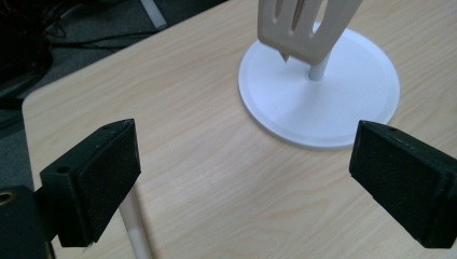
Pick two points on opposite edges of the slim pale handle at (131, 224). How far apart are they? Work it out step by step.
Physical size: about 1.8 cm
Edges: (125, 226), (142, 222)
Size in pixels = sqrt((142 - 125)^2 + (226 - 222)^2) = 17 px
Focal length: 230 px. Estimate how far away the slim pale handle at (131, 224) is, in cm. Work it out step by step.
Depth = focal length * physical size / size in pixels = 230 * 1.8 / 17 = 24.4 cm
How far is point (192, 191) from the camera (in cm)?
27.2
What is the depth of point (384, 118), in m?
0.281
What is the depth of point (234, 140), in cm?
29.6
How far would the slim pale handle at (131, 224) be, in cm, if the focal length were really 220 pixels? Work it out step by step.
Depth = focal length * physical size / size in pixels = 220 * 1.8 / 17 = 23.3 cm
